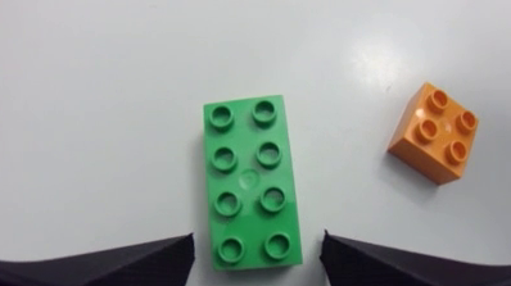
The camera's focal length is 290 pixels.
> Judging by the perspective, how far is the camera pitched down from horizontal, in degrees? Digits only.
73
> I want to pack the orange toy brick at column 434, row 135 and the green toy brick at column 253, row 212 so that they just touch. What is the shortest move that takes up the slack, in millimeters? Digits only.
42
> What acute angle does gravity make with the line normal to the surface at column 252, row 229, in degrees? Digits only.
2
